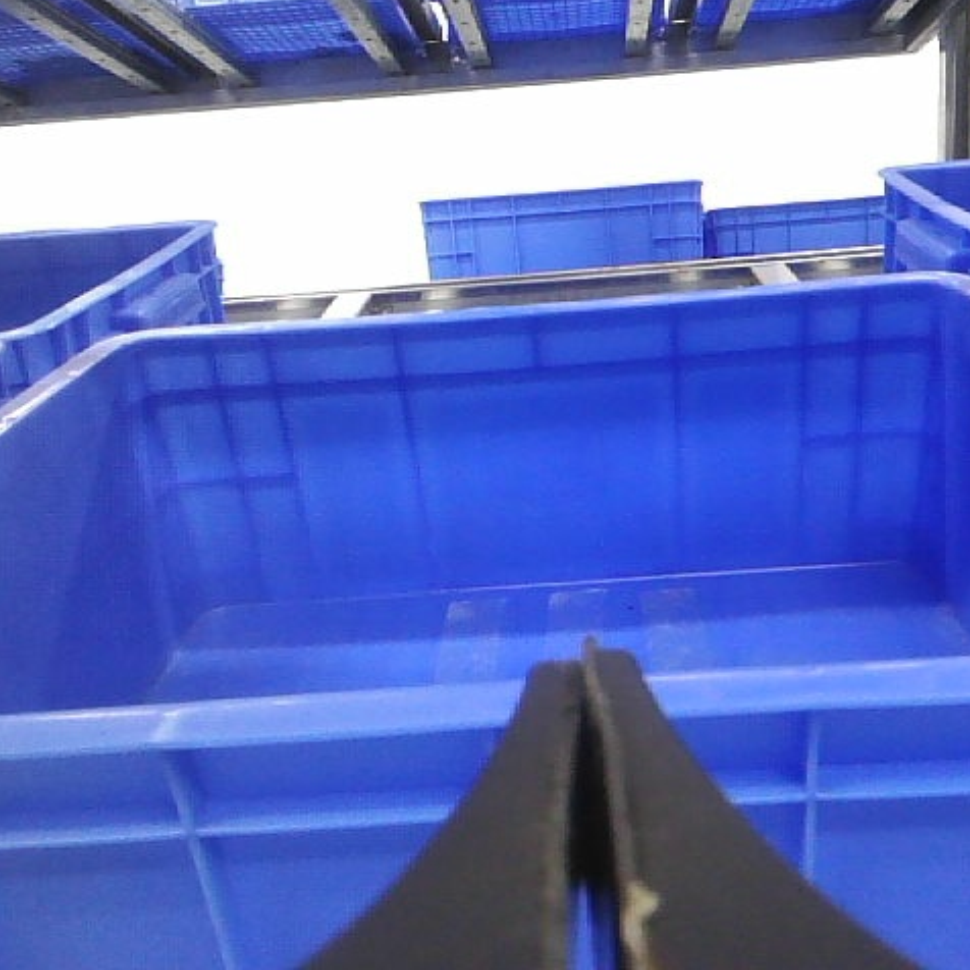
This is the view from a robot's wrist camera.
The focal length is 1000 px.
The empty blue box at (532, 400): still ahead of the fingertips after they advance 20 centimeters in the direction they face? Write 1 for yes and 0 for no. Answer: 1
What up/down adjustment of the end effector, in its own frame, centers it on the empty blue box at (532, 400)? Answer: down: 8.2 centimeters
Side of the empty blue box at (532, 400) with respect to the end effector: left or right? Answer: left
